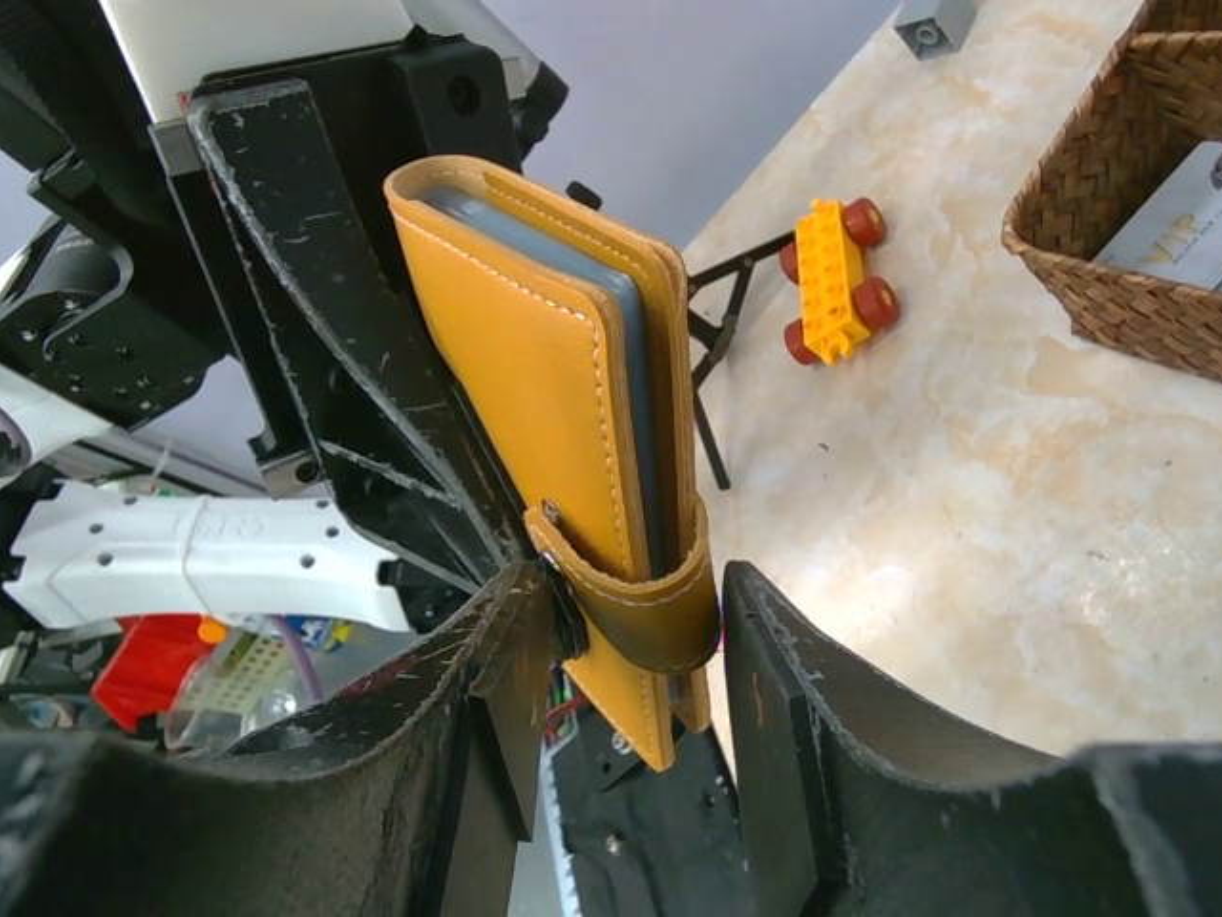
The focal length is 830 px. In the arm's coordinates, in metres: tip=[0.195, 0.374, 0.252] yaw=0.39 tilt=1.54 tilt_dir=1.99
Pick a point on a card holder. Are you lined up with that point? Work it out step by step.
Card holder: at (526, 325)
Going straight down, the gripper lands at: (631, 578)
Error right in the image ≈ 0.023 m (measured parallel to the ground, though from here the point appears left of the landing spot)
Error up in the image ≈ 0.013 m
Image right, in the arm's axes = (cos(yaw), sin(yaw)) = (cos(0.39), sin(0.39)) = (0.925, 0.380)
Image up, in the arm's axes = (-sin(yaw), cos(yaw)) = (-0.380, 0.925)
Move = error right * image right + error up * image up = 0.023 * (0.925, 0.380) + 0.013 * (-0.380, 0.925) = (0.016, 0.021) m
Goal = tip + move = (0.195, 0.374) + (0.016, 0.021) = (0.211, 0.395) m
Distance to move = sqrt(0.016^2 + 0.021^2) = 0.026 m
Lined up (within 0.02 m)? 0.026 >= 0.02, so no
